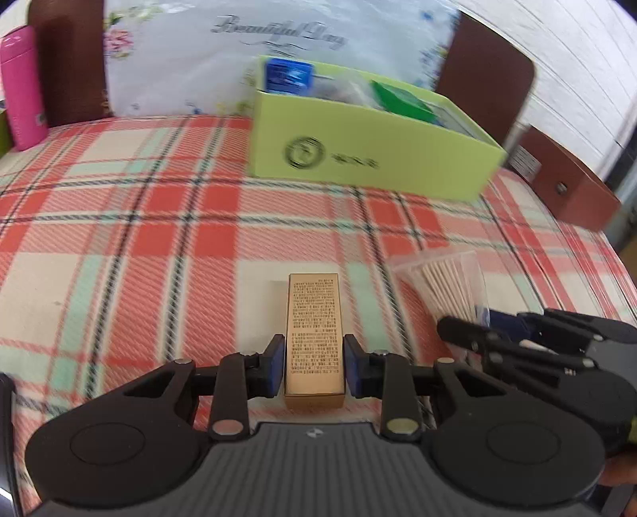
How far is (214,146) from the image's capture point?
0.957 ft

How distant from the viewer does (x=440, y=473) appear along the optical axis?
0.044 meters

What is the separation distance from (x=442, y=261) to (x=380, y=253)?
0.055 meters

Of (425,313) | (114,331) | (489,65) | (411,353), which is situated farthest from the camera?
(489,65)

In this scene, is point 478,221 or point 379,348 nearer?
point 379,348

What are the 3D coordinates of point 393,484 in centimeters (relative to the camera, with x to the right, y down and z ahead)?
(1.4, 4.0, 4.2)

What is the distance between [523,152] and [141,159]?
661mm

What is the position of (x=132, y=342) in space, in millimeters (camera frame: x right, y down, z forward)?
(-111, 45, 153)

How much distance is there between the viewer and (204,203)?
9.29 inches

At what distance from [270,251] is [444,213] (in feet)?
0.686

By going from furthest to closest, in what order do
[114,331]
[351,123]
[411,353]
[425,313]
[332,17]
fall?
[332,17] → [351,123] → [425,313] → [411,353] → [114,331]

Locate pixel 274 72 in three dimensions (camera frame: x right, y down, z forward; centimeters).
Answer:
(-4.4, -21.7, 27.1)

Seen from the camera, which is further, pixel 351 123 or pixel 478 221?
pixel 478 221

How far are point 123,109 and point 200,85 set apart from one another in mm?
127

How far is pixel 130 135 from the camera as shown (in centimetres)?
28.7

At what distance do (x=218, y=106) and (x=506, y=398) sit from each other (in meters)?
0.445

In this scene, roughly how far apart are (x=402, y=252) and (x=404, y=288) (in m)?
0.040

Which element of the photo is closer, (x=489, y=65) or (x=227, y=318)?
(x=227, y=318)

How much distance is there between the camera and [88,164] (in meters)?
0.239

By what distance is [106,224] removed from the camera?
7.87 inches

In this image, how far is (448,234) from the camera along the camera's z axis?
28.8cm

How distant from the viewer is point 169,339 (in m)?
0.161

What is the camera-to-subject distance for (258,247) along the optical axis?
0.221m
